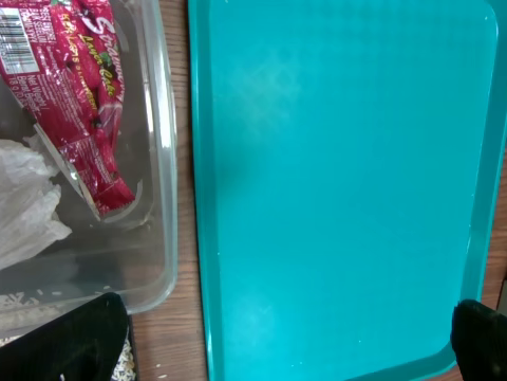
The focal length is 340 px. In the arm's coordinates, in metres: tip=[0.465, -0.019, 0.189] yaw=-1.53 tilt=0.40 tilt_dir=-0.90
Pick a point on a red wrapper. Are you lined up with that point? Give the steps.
Red wrapper: at (51, 37)
Spot straight below the gripper: (209, 181)
Error right in the picture ~ -0.091 m
Error up in the picture ~ 0.095 m
Picture right, in the arm's axes = (cos(yaw), sin(yaw)) = (cos(-1.53), sin(-1.53)) = (0.041, -0.999)
Picture up, in the arm's axes = (-sin(yaw), cos(yaw)) = (0.999, 0.041)
Move = error right * picture right + error up * picture up = -0.091 * (0.041, -0.999) + 0.095 * (0.999, 0.041) = (0.091, 0.095) m
New position = tip + move = (0.465, -0.019) + (0.091, 0.095) = (0.556, 0.076) m
Distance to move = sqrt(0.091**2 + 0.095**2) = 0.132 m
Lined up (within 0.02 m)? 0.132 >= 0.02, so no
